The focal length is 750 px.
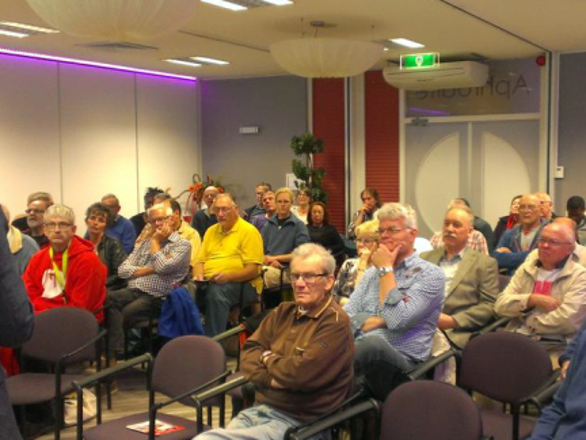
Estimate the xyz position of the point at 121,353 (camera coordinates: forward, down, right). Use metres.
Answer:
(6.35, 1.12, -1.43)

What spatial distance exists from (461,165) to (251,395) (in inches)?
301

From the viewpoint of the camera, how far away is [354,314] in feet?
13.6

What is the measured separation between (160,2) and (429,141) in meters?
6.81

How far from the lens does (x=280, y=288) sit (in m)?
6.91

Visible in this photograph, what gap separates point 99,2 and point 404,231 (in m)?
2.25

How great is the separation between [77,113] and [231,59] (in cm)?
232

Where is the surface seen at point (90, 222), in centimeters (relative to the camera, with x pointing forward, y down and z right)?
(634, 2, -169)

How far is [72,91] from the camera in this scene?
10.5 m

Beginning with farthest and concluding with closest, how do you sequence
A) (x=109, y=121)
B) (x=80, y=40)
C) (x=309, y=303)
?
(x=109, y=121) > (x=80, y=40) > (x=309, y=303)

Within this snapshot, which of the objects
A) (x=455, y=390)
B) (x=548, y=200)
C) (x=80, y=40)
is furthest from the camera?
(x=80, y=40)

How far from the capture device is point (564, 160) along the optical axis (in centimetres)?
954

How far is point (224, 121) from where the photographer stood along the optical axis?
12377 millimetres

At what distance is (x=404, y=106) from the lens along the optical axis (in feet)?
36.0

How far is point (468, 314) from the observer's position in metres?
4.48

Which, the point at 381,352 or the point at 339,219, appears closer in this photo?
the point at 381,352

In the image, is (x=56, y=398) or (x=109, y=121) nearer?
(x=56, y=398)

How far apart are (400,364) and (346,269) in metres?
1.55

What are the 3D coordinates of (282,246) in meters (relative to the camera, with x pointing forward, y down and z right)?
(7.50, 0.26, -0.10)

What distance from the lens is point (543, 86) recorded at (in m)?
9.65

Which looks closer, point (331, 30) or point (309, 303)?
point (309, 303)

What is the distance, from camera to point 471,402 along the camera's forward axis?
2.68 m

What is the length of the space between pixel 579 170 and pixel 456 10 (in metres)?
3.70
